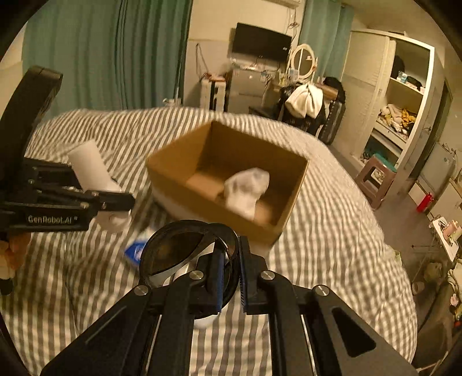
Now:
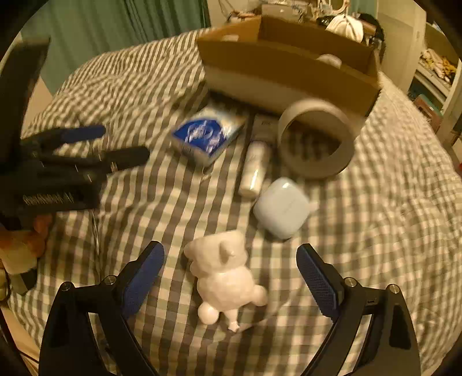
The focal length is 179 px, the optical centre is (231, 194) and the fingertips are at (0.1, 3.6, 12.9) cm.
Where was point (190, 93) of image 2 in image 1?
[140, 200]
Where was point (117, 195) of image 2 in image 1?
[86, 283]
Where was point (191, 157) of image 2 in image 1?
[137, 269]
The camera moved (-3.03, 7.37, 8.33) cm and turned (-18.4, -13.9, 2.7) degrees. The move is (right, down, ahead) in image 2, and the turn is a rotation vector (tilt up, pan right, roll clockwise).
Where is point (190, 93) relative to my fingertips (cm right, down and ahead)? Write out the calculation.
Same point in image 1: (140, 200)
Lens distortion: too large to triangulate
Estimated depth ≈ 24.4 cm
Right of the camera ≈ -6.5 cm
Down from the camera ≈ -15.9 cm
Offset = (right, down, depth) - fingertips = (-6.5, -15.9, 24.4) - (0.1, 3.6, 12.9) = (-6.6, -19.5, 11.5) cm
Would closing now pinch that exact spot? no
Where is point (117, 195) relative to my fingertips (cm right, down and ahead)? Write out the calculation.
Same point in image 1: (86, 283)
Lens distortion: too large to triangulate
Estimated depth ≈ 17.9 cm
Right of the camera ≈ -13.3 cm
Down from the camera ≈ 0.2 cm
Offset = (right, down, depth) - fingertips = (-13.3, 0.2, 17.9) - (0.1, 3.6, 12.9) = (-13.4, -3.4, 5.0) cm
Would closing now pinch that exact spot? no
